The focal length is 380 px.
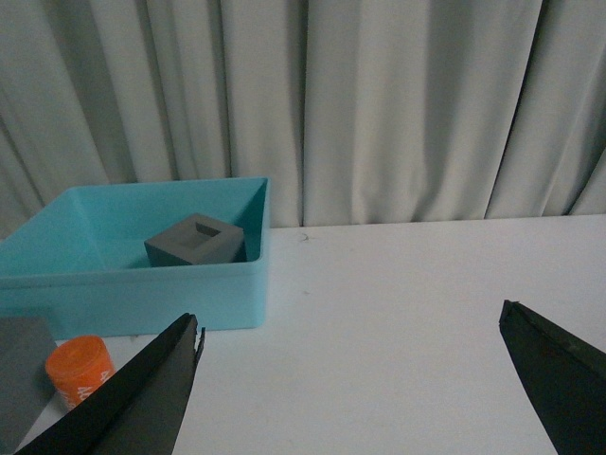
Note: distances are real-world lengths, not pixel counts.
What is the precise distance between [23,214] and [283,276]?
46.8 cm

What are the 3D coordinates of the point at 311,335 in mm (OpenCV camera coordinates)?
(9, 120, 441)

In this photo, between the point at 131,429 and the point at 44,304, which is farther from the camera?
the point at 44,304

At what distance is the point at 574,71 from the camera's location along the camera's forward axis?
51.0 centimetres

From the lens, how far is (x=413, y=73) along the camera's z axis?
522 mm

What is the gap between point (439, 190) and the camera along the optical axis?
0.624 metres

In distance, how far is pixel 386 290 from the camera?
50.6cm

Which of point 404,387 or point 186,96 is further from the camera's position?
point 186,96

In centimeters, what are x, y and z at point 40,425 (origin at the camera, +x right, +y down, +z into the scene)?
(-24.8, 18.2, 35.2)

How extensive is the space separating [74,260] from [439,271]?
0.541 meters

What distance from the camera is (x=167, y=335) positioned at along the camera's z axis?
88 mm

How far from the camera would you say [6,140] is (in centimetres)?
55.7

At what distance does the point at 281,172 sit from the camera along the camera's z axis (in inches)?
23.55

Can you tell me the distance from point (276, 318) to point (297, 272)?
0.311 feet

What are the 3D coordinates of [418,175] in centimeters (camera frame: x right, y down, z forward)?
(18.8, -9.2, 61.5)

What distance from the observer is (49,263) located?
0.512 metres

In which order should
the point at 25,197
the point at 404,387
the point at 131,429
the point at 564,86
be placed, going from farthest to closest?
the point at 25,197 → the point at 564,86 → the point at 404,387 → the point at 131,429

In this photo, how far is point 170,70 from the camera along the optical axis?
503mm

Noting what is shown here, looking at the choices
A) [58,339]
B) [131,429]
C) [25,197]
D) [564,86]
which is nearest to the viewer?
[131,429]

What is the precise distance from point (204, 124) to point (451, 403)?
1.529 feet

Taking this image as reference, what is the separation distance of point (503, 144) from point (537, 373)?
0.568 meters

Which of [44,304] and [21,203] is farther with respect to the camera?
[21,203]

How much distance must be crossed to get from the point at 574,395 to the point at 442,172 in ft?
1.864
